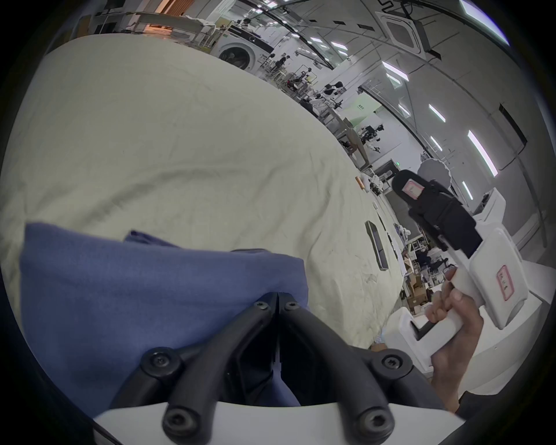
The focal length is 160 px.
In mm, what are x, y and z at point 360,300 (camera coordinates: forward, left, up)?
(266, -158, -149)

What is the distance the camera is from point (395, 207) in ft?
9.822

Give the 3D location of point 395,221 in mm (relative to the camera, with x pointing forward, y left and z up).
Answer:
(2320, -1964, 17)

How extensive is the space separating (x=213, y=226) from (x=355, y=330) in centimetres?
27.0

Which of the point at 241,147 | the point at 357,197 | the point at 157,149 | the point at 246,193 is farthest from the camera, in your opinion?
the point at 357,197

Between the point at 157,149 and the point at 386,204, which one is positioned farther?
the point at 386,204

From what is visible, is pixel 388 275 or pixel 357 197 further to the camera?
pixel 357 197

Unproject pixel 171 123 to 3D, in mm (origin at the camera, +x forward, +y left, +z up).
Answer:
(158, 138, 128)

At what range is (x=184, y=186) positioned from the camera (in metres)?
0.141

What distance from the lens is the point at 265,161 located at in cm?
25.6

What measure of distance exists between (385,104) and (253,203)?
12053 mm

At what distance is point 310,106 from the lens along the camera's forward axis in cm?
398.7

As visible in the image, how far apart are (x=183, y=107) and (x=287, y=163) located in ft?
0.699

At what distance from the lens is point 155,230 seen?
106mm

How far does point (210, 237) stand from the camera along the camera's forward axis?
0.456 feet

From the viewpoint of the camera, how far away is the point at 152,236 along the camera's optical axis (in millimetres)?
103

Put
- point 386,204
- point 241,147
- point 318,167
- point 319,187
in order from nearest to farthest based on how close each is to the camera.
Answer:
point 241,147, point 319,187, point 318,167, point 386,204

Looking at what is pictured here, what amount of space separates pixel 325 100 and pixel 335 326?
18.210 ft

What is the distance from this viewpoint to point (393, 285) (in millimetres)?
443

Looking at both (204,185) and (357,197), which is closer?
(204,185)

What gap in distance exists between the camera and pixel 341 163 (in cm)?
67.3

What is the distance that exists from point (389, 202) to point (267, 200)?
12.491ft

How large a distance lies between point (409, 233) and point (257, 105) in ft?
11.025
